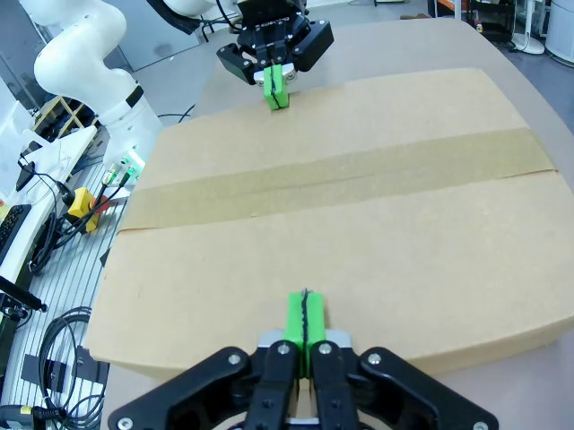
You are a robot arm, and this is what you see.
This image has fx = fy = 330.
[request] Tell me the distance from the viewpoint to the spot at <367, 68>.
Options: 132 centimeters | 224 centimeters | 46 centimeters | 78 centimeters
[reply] 46 centimeters
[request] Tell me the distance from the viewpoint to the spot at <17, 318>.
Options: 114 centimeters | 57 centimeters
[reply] 57 centimeters
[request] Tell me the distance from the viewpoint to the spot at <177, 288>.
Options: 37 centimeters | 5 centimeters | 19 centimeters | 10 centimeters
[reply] 19 centimeters
